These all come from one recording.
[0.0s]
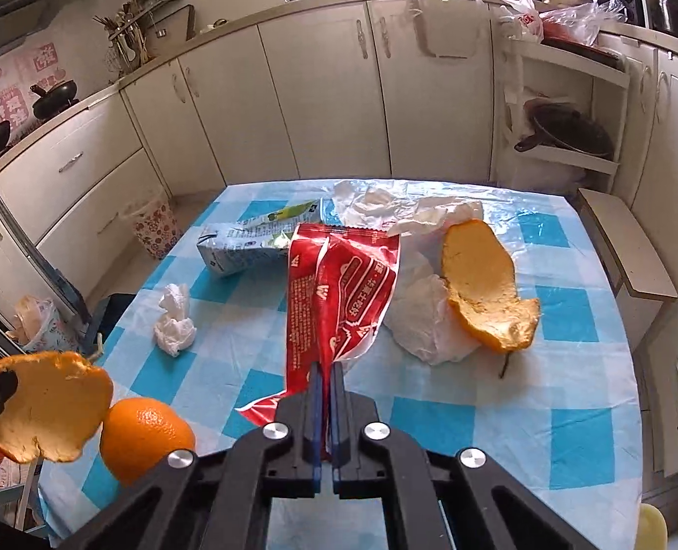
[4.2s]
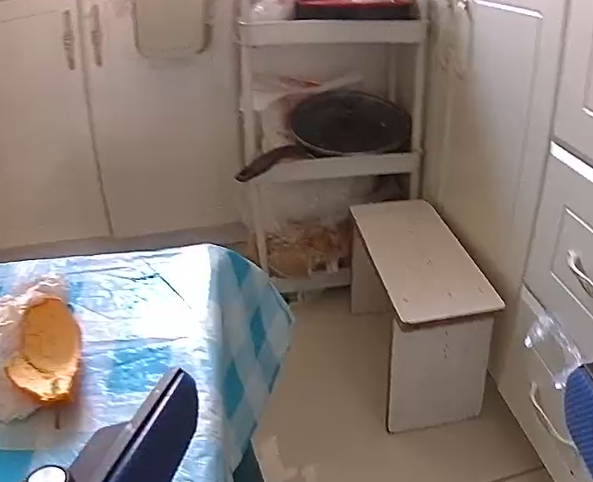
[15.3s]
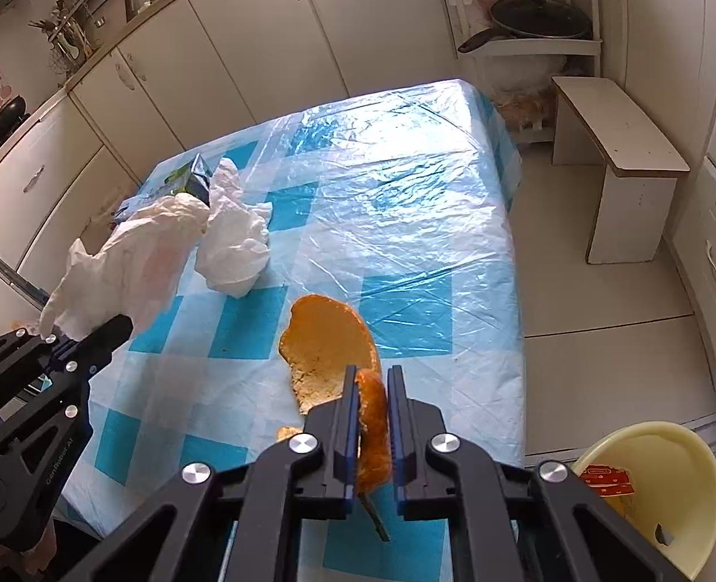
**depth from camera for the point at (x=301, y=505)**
6.2 centimeters

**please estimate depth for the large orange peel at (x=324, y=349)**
16.1 centimeters

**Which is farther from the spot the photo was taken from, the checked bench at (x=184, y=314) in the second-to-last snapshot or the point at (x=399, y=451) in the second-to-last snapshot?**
the point at (x=399, y=451) in the second-to-last snapshot

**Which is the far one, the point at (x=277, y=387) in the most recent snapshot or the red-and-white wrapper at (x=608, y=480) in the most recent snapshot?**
the red-and-white wrapper at (x=608, y=480) in the most recent snapshot

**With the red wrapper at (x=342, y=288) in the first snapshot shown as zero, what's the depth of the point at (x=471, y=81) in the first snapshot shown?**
59.9 centimeters

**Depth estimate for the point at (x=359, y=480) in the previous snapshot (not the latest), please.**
75.9 centimeters

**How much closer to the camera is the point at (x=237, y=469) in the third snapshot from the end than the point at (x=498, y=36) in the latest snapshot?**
53.4 centimeters

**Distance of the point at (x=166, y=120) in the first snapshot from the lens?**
106.0 centimeters

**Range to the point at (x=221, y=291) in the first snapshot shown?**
28.4 centimeters

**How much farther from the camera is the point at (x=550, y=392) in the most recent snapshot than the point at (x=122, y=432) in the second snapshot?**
41.6 centimeters

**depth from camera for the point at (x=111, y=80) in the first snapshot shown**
116.8 centimeters

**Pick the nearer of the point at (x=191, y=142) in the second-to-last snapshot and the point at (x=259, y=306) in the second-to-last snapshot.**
the point at (x=259, y=306) in the second-to-last snapshot

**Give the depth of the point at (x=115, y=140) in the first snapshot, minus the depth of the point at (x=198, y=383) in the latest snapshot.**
78.2 centimeters

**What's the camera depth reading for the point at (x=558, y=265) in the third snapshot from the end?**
23.5 centimeters

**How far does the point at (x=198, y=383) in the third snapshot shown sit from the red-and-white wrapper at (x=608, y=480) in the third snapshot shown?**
45.0 centimeters

